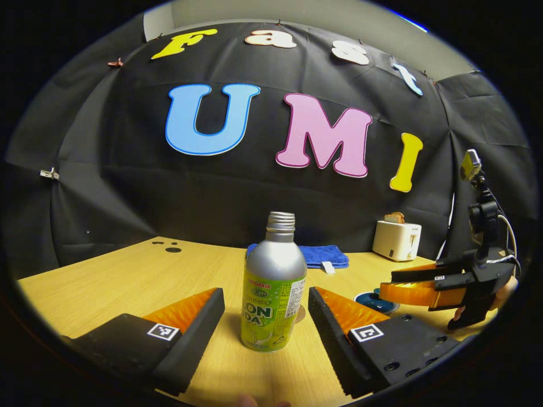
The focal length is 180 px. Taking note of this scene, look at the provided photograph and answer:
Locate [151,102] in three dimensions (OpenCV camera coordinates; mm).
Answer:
(-440, -429, 456)

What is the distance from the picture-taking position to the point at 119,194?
49.1 cm

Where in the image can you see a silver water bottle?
[273,288]

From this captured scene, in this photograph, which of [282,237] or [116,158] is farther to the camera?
[116,158]

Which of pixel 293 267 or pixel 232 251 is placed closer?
pixel 293 267

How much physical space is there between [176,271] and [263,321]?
0.303m

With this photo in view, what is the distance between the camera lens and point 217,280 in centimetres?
34.9

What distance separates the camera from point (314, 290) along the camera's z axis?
0.436 feet

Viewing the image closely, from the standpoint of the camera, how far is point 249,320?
0.152 meters

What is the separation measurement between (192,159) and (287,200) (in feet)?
1.145

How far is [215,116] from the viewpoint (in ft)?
1.654

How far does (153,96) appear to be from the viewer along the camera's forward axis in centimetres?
45.2

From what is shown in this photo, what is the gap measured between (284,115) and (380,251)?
0.707m

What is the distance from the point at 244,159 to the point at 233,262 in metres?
0.354

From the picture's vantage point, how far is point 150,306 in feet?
0.637

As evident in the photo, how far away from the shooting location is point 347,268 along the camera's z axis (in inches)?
19.08

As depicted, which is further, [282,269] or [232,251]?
[232,251]

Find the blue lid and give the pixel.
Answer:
(375,302)

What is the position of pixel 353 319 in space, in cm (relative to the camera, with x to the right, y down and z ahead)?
(5.1, 8.1, 8.1)

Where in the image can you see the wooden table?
(104,282)
